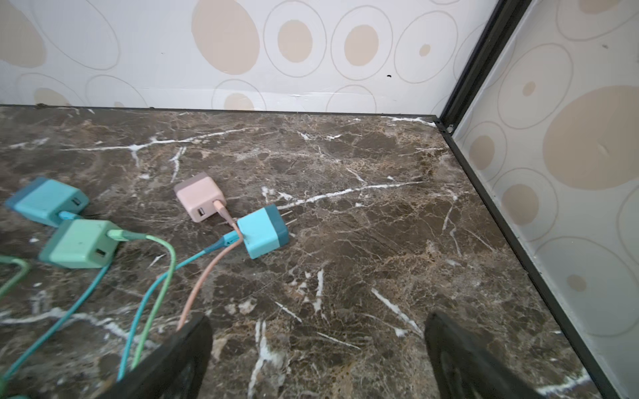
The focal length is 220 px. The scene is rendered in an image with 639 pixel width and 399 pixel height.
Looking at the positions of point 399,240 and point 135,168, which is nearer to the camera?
point 399,240

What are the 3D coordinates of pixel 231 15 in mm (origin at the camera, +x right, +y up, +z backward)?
(-135, 261, -343)

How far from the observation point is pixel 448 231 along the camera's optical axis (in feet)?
0.906

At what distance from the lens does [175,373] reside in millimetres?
72

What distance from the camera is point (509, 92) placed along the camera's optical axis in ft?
1.154

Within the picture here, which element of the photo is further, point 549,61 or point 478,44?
point 478,44

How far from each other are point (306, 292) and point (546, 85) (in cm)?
39.8

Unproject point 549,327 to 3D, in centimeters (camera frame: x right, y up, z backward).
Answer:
(22.2, -11.8, -21.6)

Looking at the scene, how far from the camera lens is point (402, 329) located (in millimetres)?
209

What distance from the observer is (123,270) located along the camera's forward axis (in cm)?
22.7

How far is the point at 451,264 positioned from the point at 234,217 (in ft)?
0.837

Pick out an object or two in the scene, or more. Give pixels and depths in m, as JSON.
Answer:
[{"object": "blue charger", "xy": [263, 231], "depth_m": 0.232}, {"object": "pink charger", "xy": [200, 197], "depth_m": 0.254}]

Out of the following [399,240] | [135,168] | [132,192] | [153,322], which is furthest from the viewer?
[135,168]

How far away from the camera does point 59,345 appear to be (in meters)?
0.187

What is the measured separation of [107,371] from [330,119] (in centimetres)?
39.6

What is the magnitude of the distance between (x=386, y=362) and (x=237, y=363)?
4.95 inches

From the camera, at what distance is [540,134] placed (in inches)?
12.04

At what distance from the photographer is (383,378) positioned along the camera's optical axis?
18.6 cm
